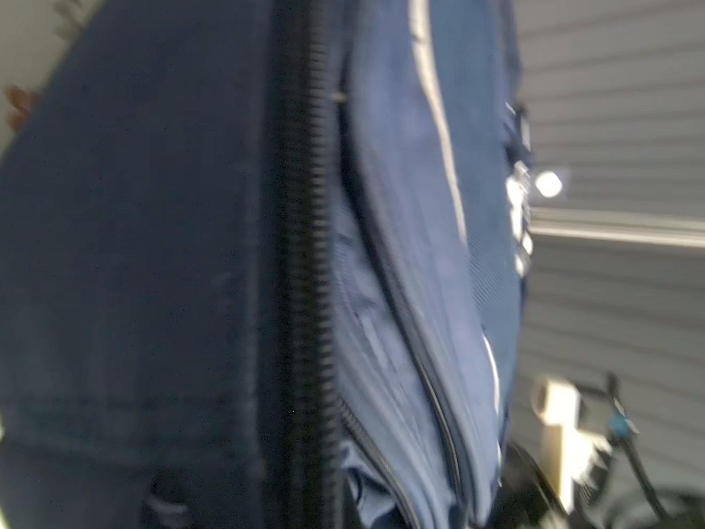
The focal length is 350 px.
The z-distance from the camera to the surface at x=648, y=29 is 44.0 centimeters.
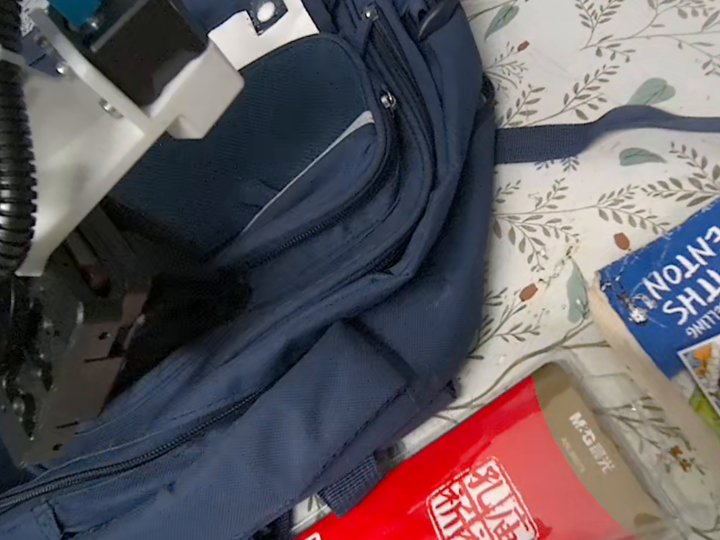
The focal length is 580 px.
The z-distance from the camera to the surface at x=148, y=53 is 18.1 centimeters.
